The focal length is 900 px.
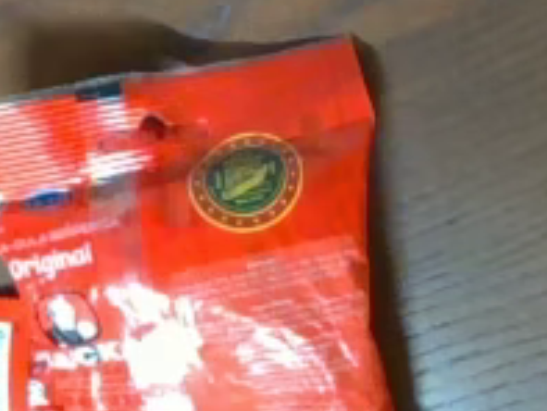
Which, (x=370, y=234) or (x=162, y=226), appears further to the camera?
(x=370, y=234)

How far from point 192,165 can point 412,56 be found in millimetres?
66

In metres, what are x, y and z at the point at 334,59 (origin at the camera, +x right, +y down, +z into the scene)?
(0.016, -0.039, 0.239)

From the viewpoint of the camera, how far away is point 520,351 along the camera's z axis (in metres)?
0.247

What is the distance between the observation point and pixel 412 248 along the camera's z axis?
24.9 cm

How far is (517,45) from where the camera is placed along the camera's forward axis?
0.235 meters

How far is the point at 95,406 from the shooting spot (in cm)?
24.5

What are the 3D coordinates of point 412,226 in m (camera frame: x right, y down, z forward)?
(0.038, 0.005, 0.248)

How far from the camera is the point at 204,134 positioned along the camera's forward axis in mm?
237

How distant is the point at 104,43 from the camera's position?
26.1 cm

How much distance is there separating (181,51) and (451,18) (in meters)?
0.076

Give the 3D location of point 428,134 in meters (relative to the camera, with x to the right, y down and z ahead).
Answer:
(0.042, -0.019, 0.244)

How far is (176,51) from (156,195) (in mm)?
49

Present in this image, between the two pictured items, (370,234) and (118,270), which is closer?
(118,270)

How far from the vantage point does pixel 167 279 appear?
0.227m

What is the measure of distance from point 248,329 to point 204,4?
92mm

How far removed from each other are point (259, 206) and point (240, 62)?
0.140ft

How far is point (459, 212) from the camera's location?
0.245m

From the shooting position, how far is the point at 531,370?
0.247m
